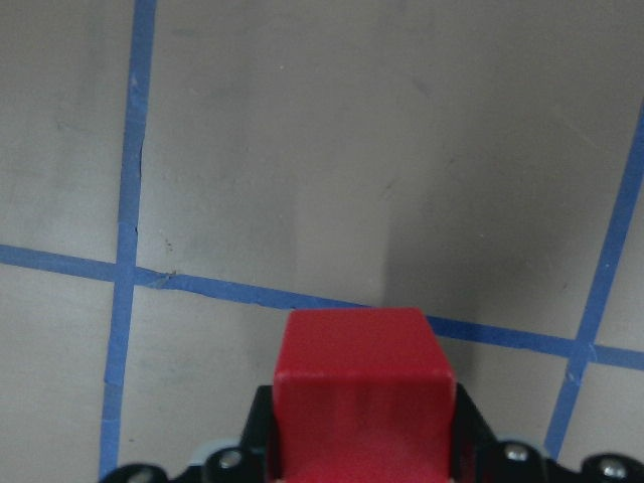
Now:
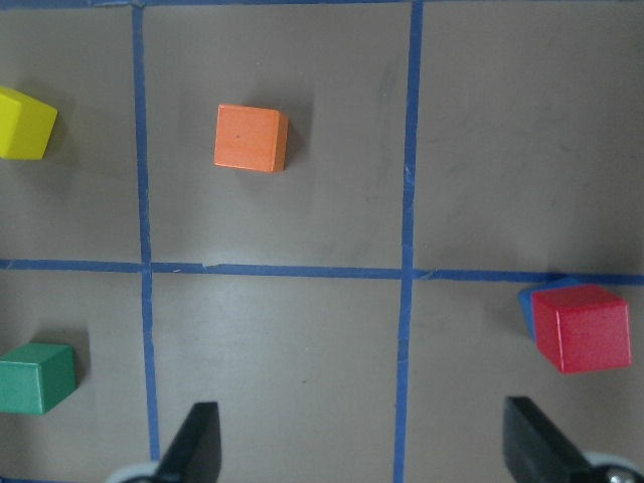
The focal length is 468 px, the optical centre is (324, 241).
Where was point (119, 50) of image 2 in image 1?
out of view
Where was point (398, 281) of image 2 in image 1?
[109, 284]
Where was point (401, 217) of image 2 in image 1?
[120, 170]
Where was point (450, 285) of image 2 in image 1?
[199, 303]
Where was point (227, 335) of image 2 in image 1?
out of view
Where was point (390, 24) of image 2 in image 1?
out of view
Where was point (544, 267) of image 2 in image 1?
[363, 295]
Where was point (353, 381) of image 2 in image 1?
[27, 443]
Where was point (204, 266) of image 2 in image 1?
out of view
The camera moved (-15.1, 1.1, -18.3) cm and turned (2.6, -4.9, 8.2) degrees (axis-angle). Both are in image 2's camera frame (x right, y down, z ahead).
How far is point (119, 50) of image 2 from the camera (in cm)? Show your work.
In image 1: out of view, so can't triangulate
Depth by eye ≈ 41.5 cm
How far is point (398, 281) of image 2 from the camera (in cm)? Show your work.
In image 1: (109, 284)
Lens distortion: small
With the camera's turn undone = (109, 284) rotated by (-2.6, 4.9, -8.2) degrees = (164, 330)
Parallax in x = 164 − 398 = -234 px
Pixels from centre = 164 − 324 = -160 px
Depth = (focal length × move right − pixels from centre × move ahead) / parallax = (468 × (-15.1) − (-160) × (-18.3)) / (-234) = (-7066.8 − 2928) / (-234) = -9994.8 / (-234) = 42.7 cm
